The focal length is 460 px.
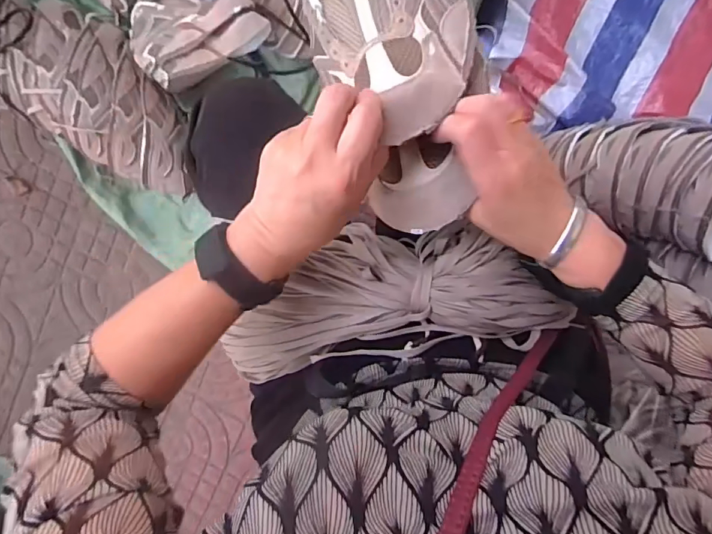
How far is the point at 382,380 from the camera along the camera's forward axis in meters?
0.399

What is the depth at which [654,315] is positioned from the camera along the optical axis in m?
0.327

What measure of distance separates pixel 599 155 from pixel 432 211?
18.10 inches

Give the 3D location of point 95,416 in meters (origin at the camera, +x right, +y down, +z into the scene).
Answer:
(-0.171, 0.098, 0.315)

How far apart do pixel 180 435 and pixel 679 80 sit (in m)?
1.195

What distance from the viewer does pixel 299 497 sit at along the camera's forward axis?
0.243 meters

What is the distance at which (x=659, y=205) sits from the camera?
0.620 m

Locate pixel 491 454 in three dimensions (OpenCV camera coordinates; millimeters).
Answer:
(78, 107, 258)

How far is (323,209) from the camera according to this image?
290 millimetres

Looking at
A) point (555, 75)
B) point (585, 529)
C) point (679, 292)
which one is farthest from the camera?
point (555, 75)

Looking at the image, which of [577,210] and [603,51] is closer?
[577,210]

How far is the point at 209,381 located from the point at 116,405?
71.5 cm

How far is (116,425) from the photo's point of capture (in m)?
0.311

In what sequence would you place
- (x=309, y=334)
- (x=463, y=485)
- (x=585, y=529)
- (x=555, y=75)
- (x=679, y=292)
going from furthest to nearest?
(x=555, y=75)
(x=309, y=334)
(x=679, y=292)
(x=463, y=485)
(x=585, y=529)

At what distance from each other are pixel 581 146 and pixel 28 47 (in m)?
0.942

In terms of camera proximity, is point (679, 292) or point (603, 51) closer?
point (679, 292)

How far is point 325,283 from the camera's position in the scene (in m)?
0.415

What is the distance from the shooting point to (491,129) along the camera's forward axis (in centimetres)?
30.6

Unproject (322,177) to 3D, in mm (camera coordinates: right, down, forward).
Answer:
(-19, -53, 276)

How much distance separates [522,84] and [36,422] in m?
0.827

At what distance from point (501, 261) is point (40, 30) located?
0.914 meters

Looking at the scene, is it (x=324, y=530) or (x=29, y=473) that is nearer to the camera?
(x=324, y=530)

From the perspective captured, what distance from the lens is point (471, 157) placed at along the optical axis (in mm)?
309
